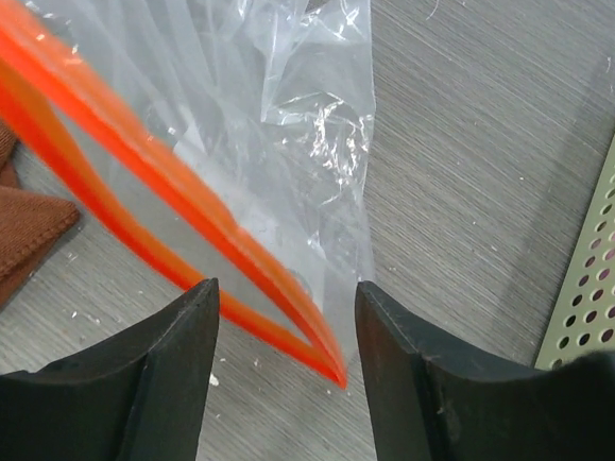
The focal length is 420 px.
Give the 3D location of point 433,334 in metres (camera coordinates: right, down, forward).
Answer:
(0.028, 0.023, 0.094)

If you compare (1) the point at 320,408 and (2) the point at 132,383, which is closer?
(2) the point at 132,383

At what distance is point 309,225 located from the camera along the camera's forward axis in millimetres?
264

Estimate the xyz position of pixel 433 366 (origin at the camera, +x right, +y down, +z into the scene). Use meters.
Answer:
(0.022, 0.024, 0.072)

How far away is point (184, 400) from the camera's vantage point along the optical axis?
0.102m

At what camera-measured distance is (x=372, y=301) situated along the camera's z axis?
0.121 meters

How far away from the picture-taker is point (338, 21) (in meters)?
0.331

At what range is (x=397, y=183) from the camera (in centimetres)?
29.3

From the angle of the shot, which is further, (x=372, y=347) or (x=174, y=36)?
(x=174, y=36)

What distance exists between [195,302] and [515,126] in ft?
1.002

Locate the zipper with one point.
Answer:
[171,236]

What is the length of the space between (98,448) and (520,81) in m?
0.387

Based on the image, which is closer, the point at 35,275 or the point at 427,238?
the point at 35,275

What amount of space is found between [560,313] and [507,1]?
0.919 ft

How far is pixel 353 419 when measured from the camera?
0.235 m

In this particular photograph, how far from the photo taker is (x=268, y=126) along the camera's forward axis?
285mm

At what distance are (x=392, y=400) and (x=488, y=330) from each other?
198 mm

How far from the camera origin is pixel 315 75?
30.7 centimetres
